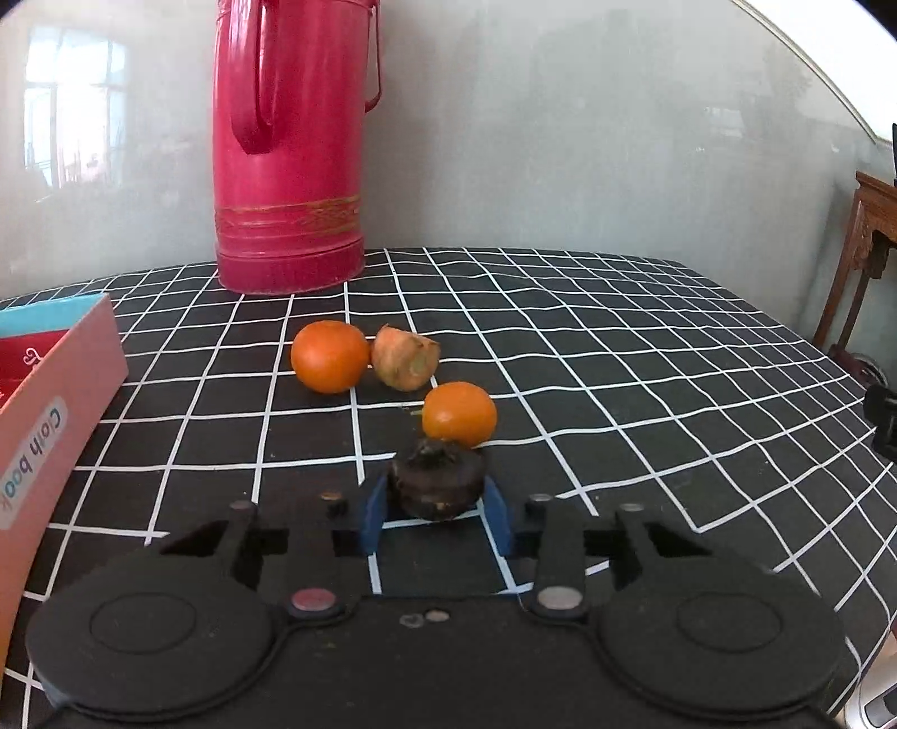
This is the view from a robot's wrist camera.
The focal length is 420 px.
<question>Before I do anything, I need to know how wide the brown cut fruit seen at [405, 358] is. Give it in centimetres. Format: JSON</question>
<answer>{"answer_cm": 3.6}</answer>
<question>Now determine: the black grid-checked tablecloth seen at [617, 359] or the brown cut fruit seen at [405, 358], which is farther from the camera? Format: JSON</question>
<answer>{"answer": "black grid-checked tablecloth"}</answer>
